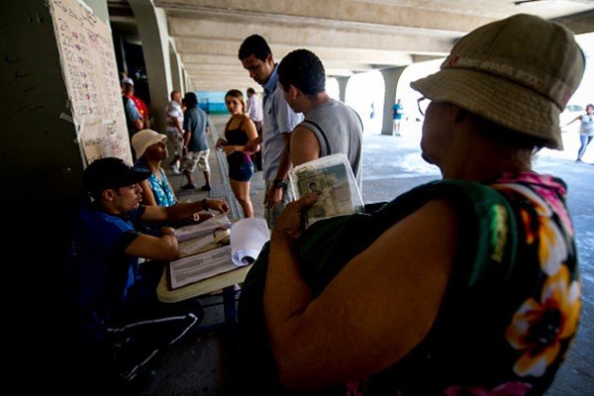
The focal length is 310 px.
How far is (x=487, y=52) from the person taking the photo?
64 cm

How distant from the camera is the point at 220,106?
31.2m

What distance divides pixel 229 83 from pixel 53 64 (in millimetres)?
22945

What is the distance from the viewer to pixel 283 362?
0.62 meters

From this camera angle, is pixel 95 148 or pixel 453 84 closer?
pixel 453 84

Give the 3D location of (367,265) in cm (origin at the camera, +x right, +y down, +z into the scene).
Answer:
(12, 12, 53)

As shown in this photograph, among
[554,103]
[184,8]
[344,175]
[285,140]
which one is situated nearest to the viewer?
[554,103]

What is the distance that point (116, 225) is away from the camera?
1.48 metres

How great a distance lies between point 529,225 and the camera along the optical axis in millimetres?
484

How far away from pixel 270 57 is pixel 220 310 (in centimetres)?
217

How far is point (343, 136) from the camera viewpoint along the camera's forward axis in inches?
71.6

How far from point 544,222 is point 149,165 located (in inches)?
108

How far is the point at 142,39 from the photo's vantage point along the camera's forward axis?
563 centimetres

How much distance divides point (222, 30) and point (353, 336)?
776 cm

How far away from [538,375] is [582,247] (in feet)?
13.8

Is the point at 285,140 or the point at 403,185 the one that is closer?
the point at 285,140

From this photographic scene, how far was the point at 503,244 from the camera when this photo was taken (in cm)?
46

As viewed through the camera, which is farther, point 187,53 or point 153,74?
point 187,53

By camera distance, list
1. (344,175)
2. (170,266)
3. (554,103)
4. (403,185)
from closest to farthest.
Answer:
(554,103)
(344,175)
(170,266)
(403,185)

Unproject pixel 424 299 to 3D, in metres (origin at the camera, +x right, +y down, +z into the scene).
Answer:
(0.20, 0.16, 0.48)

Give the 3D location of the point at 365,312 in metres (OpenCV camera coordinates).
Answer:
(0.11, 0.19, 0.50)

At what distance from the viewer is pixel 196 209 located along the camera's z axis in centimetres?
220

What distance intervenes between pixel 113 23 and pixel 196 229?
26.1 feet
